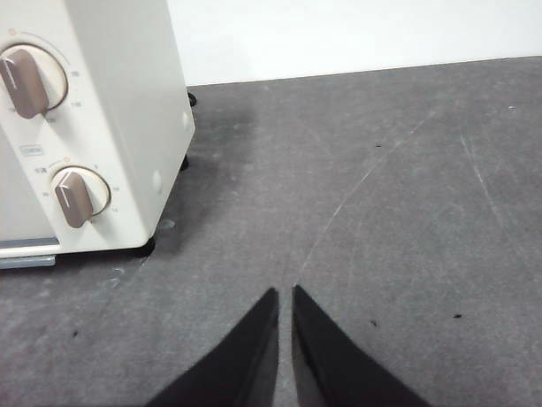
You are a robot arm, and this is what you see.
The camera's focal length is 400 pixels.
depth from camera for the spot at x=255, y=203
37.6 cm.
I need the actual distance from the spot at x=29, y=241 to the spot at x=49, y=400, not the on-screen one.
11.9 cm.
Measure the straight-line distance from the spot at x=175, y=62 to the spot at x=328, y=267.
24.6 cm.
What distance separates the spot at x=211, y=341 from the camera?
25.0 cm.
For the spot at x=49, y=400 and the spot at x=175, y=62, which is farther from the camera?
The spot at x=175, y=62.
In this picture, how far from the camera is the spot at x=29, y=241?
29.6 cm.
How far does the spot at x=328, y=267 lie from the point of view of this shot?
29.5 cm.
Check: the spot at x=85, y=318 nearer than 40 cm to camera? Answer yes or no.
Yes.
